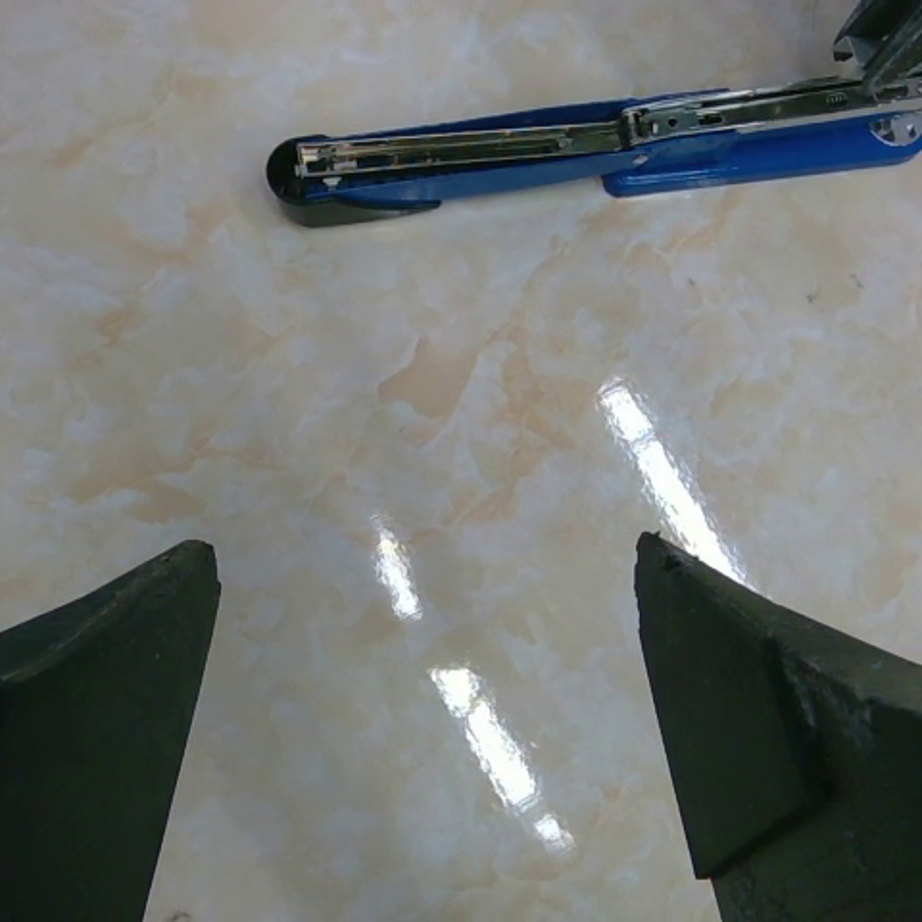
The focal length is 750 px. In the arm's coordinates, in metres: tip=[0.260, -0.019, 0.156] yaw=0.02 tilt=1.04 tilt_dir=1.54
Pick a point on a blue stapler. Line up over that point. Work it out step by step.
Blue stapler: at (865, 120)
Where the gripper would land: (397, 572)
Offset right in the image ~ 0.196 m
Offset up in the image ~ 0.187 m
Image right, in the arm's axes = (cos(yaw), sin(yaw)) = (cos(0.02), sin(0.02)) = (1.000, 0.020)
Image up, in the arm's axes = (-sin(yaw), cos(yaw)) = (-0.020, 1.000)
Move = offset right * image right + offset up * image up = 0.196 * (1.000, 0.020) + 0.187 * (-0.020, 1.000) = (0.192, 0.191) m
Goal = tip + move = (0.260, -0.019) + (0.192, 0.191) = (0.452, 0.172) m
Distance to move = sqrt(0.192**2 + 0.191**2) = 0.271 m
Lined up already (within 0.02 m)? 0.271 >= 0.02, so no
